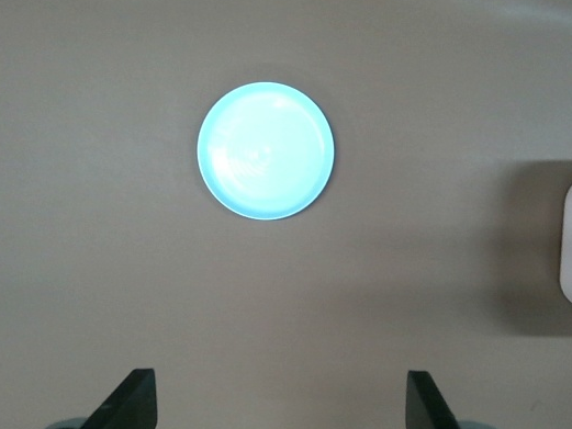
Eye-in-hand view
The surface at column 461, row 257 and the surface at column 417, row 327: distance?
Answer: I get 0.120 m.
What is the Euclidean distance between the surface at column 551, row 356 and the surface at column 27, row 105?
Answer: They're about 0.835 m apart.
How far is the surface at column 394, row 275 from me, looking through this camera?
Answer: The surface at column 394, row 275 sits about 0.603 m away.
